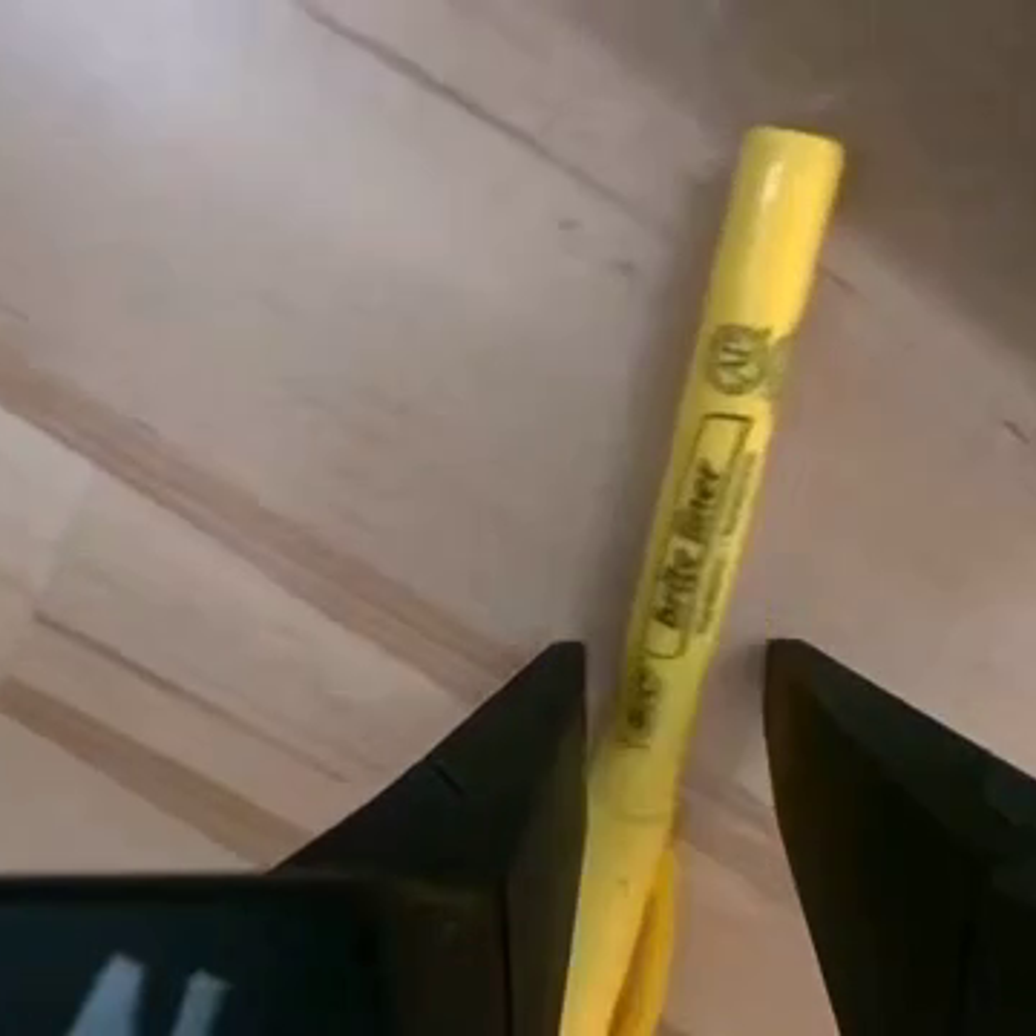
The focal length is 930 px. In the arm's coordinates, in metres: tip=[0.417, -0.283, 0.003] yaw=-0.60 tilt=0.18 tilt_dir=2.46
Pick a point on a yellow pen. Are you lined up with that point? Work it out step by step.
Yellow pen: pixel (712, 493)
Where the gripper would land: (686, 676)
Gap right in the image ~ 0.002 m
Gap up in the image ~ 0.024 m
Image right, in the arm's axes = (cos(yaw), sin(yaw)) = (cos(-0.60), sin(-0.60)) = (0.825, -0.565)
Image up, in the arm's axes = (-sin(yaw), cos(yaw)) = (0.565, 0.825)
Move = gap right * image right + gap up * image up = 0.002 * (0.825, -0.565) + 0.024 * (0.565, 0.825) = (0.015, 0.019) m
Target = tip + move = (0.417, -0.283) + (0.015, 0.019) = (0.432, -0.264) m
Distance to move = sqrt(0.015**2 + 0.019**2) = 0.024 m
Lined up (within 0.02 m)? 0.024 >= 0.02, so no
